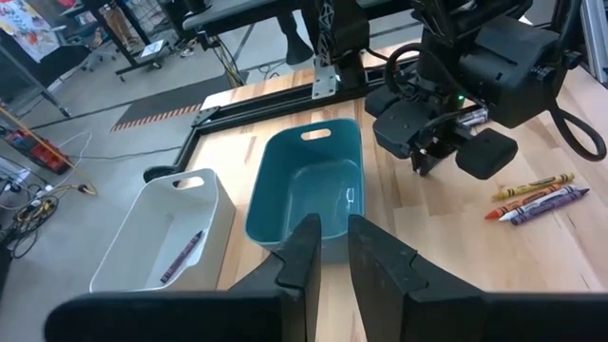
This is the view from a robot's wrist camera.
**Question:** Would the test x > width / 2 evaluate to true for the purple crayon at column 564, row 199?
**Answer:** yes

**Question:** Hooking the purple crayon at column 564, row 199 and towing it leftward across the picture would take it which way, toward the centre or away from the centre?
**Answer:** toward the centre

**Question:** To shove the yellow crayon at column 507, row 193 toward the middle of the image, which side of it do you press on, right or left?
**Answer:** right

